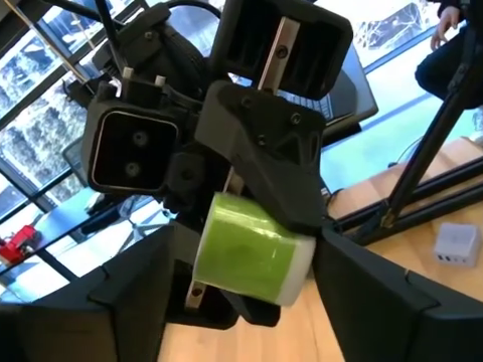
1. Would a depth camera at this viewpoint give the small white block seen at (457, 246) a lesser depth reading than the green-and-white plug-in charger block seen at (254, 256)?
no
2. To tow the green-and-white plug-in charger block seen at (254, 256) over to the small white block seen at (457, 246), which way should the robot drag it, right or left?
right
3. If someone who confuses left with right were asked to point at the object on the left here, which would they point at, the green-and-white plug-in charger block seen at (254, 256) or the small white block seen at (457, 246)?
the small white block
